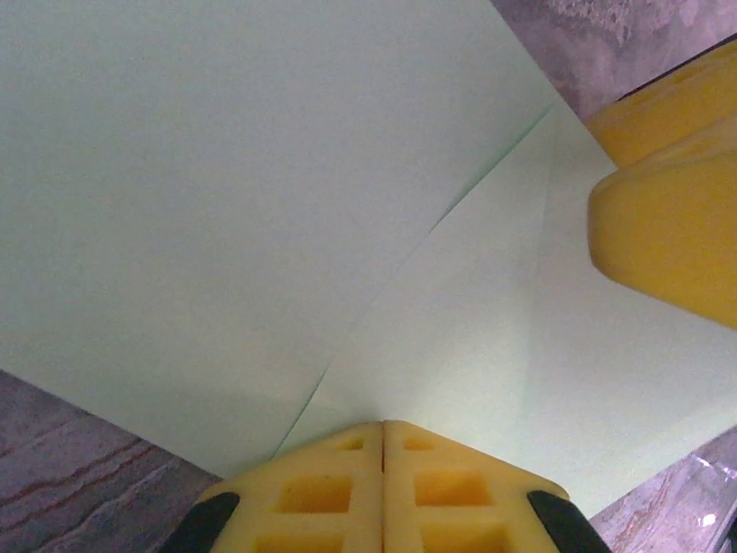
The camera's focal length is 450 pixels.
1. What's the range from the camera to point (377, 305)?
[1] 0.138 meters
[2] 0.088 meters
[3] 0.217 meters
[4] 0.342 meters
2
2. What distance is point (636, 54) from the camera at?
[1] 0.124 meters
[2] 0.068 meters
1
3. Please identify which of point (427, 161) and point (134, 377) is nearest the camera.
[1] point (134, 377)
[2] point (427, 161)
1
